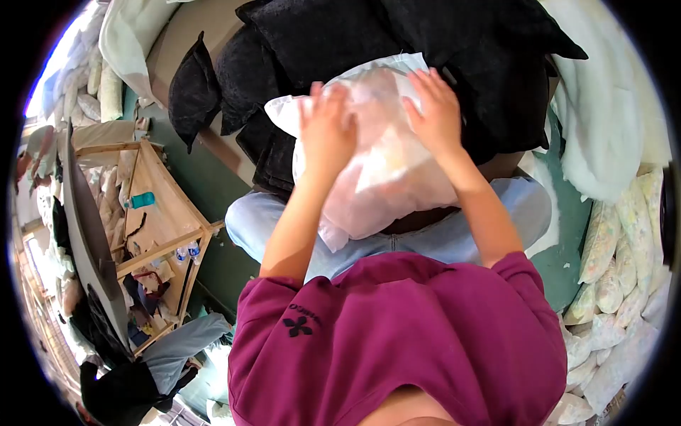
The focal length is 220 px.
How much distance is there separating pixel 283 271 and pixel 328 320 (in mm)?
111

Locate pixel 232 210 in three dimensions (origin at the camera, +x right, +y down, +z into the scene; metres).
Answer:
(-0.286, -0.017, 0.503)

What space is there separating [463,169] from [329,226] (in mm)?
302

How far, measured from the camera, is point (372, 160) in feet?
1.260

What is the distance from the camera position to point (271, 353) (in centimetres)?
20.3

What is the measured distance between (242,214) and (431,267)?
0.438m

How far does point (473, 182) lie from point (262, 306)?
1.260ft

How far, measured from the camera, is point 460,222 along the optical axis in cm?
46.2

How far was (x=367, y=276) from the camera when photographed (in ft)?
1.385

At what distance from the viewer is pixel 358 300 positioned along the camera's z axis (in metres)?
0.334

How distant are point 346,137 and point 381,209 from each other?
0.627ft

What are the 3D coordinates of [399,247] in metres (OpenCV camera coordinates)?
(0.133, 0.074, 0.512)

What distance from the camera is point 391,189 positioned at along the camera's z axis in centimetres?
40.6

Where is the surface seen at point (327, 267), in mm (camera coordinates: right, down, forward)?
(-42, 119, 501)

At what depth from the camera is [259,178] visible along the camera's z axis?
0.552 m

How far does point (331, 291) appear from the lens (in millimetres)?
385

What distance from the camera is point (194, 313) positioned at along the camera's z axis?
1385 mm
